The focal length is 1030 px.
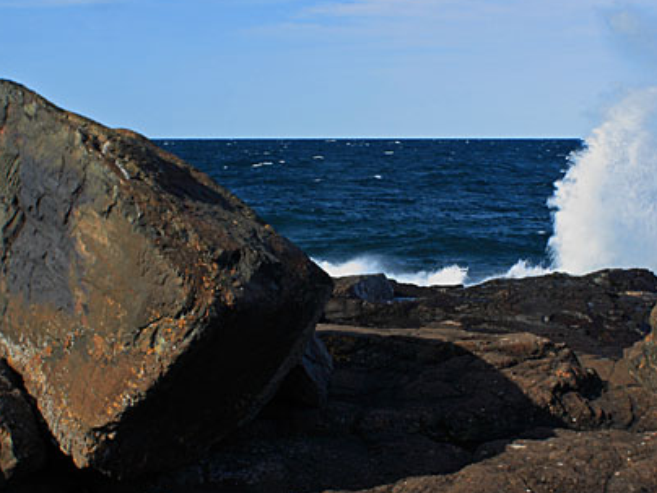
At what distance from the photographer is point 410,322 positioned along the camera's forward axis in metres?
10.6

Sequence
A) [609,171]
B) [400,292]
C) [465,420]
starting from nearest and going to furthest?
[465,420] < [400,292] < [609,171]

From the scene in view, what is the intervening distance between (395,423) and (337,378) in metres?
0.79

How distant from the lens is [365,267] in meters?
21.2

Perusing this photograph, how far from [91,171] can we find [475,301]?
6653mm

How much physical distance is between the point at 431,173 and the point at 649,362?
136 feet

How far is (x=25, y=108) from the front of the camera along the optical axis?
19.6 ft

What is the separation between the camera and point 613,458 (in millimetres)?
6085

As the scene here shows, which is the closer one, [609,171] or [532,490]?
[532,490]

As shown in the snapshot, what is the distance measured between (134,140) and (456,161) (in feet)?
180

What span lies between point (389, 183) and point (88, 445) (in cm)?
3753

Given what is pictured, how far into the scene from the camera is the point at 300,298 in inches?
222

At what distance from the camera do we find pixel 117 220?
17.7 ft

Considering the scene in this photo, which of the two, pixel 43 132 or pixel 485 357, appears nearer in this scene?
pixel 43 132

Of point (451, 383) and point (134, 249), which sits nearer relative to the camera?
point (134, 249)

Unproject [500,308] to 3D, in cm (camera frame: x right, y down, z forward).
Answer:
(188, 68, 1124)

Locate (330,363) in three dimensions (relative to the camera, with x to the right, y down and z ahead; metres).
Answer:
(0.02, 0.81, 7.10)

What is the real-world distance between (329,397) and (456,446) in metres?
0.90

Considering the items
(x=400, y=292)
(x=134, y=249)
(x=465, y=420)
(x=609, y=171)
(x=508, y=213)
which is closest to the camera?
(x=134, y=249)

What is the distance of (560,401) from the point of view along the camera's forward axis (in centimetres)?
715

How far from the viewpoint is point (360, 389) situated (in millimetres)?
7258

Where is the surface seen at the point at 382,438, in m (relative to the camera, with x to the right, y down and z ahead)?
(0.35, 1.22, 6.47)

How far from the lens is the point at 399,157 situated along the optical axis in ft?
222
